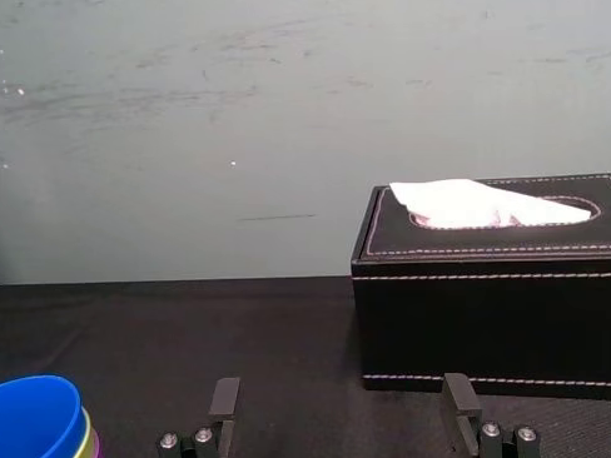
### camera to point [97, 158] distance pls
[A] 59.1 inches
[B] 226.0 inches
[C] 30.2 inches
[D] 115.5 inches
[C]

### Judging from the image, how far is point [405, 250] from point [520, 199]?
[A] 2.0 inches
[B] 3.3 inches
[B]

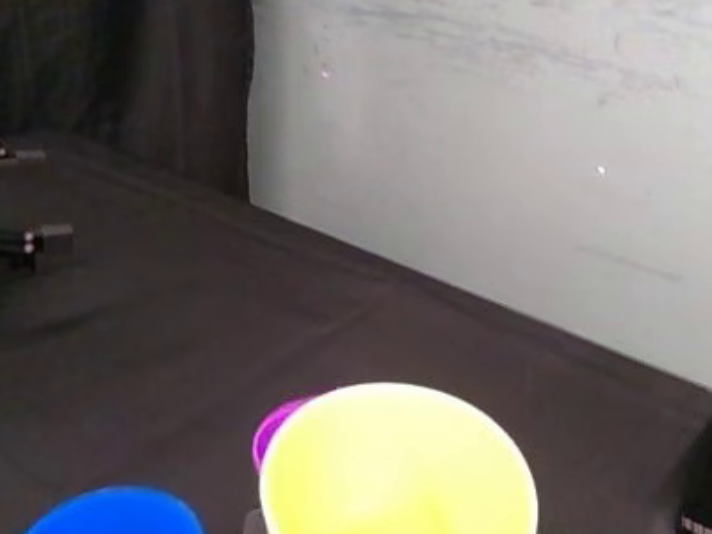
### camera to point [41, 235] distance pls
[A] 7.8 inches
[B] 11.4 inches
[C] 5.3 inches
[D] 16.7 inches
[D]

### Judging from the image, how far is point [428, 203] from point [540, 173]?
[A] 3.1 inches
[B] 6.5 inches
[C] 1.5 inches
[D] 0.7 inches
[B]

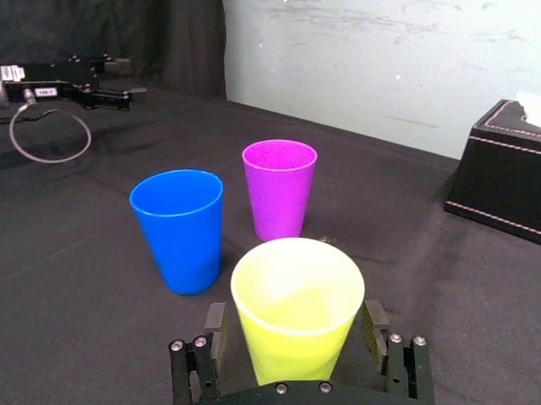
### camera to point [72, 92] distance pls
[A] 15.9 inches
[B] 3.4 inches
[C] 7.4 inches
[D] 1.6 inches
[A]

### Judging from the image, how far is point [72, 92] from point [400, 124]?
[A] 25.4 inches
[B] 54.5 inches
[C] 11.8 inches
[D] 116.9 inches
[A]

